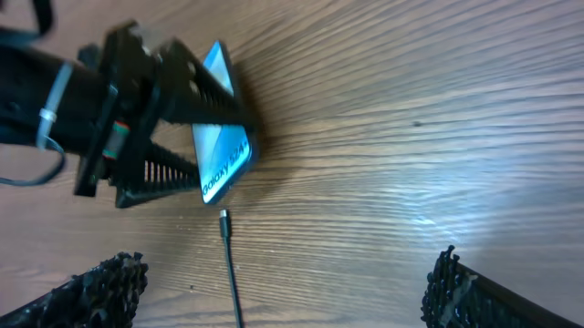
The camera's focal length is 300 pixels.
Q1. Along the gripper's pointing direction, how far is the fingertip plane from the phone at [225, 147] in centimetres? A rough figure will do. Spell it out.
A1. fifteen centimetres

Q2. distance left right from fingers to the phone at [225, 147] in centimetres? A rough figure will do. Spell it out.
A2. five centimetres to the left

